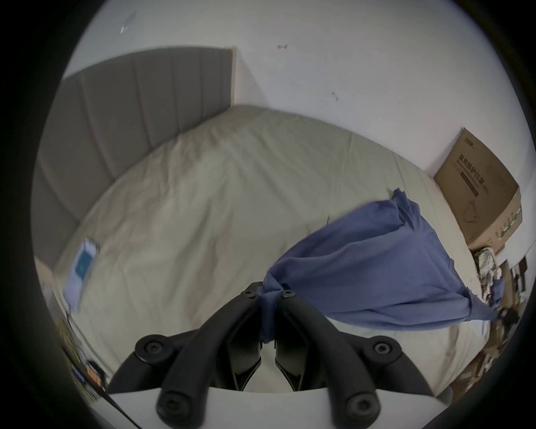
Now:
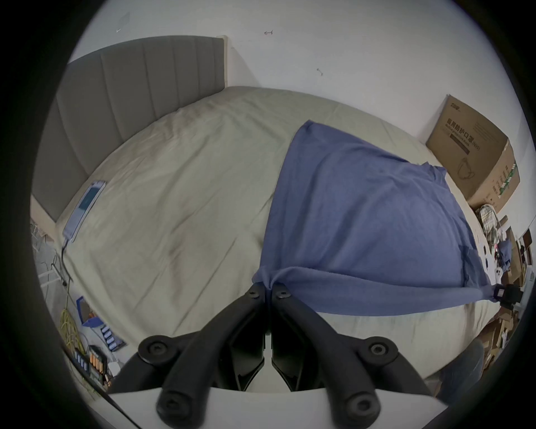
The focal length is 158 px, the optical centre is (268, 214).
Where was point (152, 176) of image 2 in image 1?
[149, 260]
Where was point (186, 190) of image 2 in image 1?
[191, 294]
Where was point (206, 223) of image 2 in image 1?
hidden
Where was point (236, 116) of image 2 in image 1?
[242, 164]
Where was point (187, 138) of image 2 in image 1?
[185, 199]
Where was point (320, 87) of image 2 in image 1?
[333, 113]
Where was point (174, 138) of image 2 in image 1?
[170, 196]
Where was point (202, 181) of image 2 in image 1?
[207, 284]
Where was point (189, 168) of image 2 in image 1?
[190, 260]
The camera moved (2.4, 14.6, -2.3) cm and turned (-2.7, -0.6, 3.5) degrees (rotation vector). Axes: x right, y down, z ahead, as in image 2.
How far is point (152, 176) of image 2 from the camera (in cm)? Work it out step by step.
Match in image 1: (149, 260)
Lens distortion: too large to triangulate
Depth by eye ≈ 23.1 cm
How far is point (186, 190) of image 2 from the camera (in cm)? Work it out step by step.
Match in image 1: (191, 294)
Lens distortion: too large to triangulate
Depth by eye ≈ 21.6 cm
